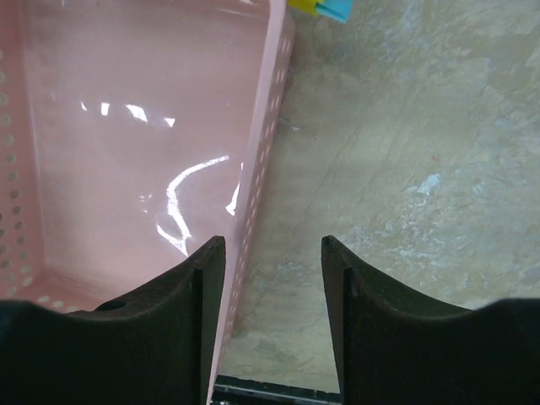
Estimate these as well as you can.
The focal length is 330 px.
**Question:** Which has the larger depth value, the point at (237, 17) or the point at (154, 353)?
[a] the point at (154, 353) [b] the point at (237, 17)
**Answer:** b

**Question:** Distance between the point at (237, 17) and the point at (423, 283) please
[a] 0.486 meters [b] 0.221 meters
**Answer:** b

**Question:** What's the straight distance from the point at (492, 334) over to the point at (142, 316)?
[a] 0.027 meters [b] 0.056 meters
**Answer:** b

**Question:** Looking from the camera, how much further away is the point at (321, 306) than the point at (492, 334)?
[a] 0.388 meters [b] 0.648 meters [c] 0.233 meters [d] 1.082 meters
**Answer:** c

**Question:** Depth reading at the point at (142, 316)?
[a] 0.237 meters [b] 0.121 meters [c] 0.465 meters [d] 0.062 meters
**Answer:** d

